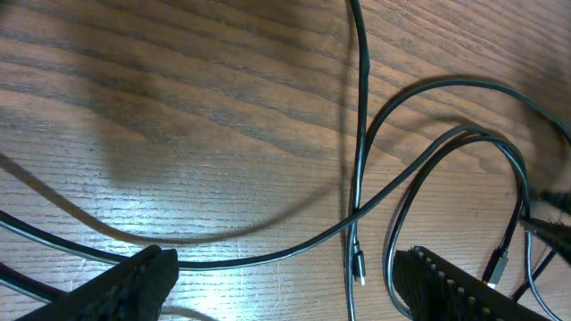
the black USB plug at (498, 259) left/right of gripper: right
TCP approach offset of the black USB plug at (498, 259): 12.8 centimetres
